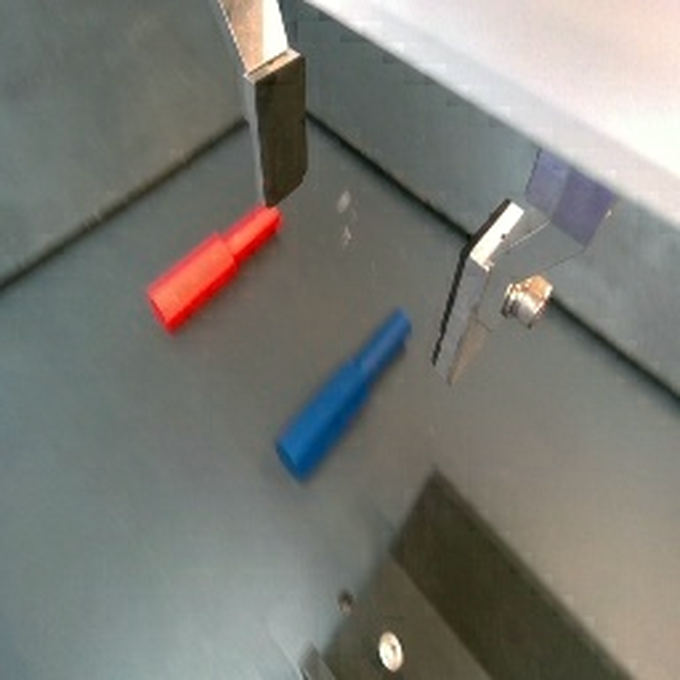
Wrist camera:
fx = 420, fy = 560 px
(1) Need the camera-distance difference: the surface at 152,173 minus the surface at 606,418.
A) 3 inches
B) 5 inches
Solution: A
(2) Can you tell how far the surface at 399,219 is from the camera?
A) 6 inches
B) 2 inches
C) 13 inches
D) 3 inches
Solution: C
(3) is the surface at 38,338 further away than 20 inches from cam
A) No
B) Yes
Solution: A
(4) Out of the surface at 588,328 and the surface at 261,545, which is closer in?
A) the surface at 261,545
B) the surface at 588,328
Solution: A
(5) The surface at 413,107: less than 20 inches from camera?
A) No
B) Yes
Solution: B
